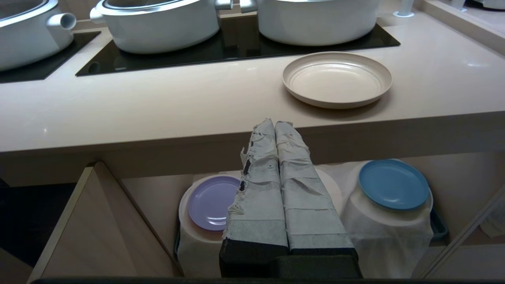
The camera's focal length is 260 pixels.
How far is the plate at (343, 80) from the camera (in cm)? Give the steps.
Real size ≈ 19.9 cm
Endpoints: (282, 80), (391, 80)
Size in pixels = 391 − 282 = 109 px
Distance from the camera = focal length × real size ÷ size in pixels = 260 × 19.9 ÷ 109 = 47.5 cm
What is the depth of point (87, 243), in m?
0.397
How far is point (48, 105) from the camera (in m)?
0.551
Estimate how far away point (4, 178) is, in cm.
48.5
